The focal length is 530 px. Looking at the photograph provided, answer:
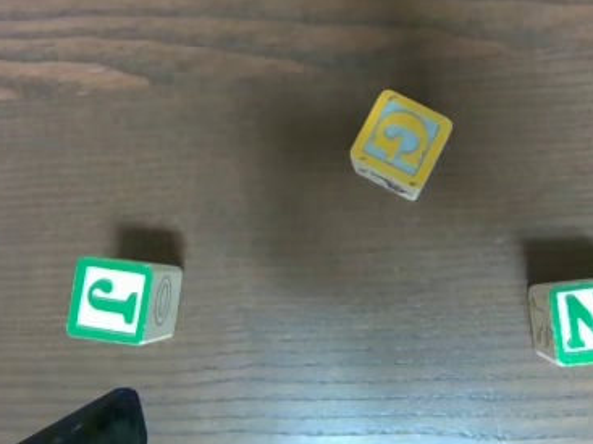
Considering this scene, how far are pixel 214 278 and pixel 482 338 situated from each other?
117 millimetres

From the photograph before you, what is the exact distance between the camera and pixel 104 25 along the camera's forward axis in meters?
0.255

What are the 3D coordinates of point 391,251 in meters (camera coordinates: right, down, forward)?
(0.041, 0.012, 0.221)

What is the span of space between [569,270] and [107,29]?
0.232m

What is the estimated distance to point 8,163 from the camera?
0.837 feet

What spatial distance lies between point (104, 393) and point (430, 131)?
0.176m

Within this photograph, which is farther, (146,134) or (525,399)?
(146,134)

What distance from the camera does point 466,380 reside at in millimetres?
210

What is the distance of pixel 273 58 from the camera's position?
24.0 centimetres

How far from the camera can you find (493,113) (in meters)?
0.220

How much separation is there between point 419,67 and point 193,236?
124 millimetres

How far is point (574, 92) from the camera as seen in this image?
215mm

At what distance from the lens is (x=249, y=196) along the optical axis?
23.5cm

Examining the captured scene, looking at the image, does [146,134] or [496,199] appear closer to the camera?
[496,199]

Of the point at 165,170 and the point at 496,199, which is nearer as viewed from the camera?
the point at 496,199

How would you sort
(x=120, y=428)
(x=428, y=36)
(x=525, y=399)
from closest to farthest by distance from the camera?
1. (x=120, y=428)
2. (x=525, y=399)
3. (x=428, y=36)

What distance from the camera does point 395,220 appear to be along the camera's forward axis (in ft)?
0.730

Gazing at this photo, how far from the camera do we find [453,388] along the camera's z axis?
0.211 m

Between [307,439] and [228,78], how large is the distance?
0.528ft

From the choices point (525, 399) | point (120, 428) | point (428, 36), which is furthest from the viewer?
point (428, 36)

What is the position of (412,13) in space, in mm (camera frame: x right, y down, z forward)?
(52, -93, 231)

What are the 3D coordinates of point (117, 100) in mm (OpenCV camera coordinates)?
(-79, -54, 250)

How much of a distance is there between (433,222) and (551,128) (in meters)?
0.066
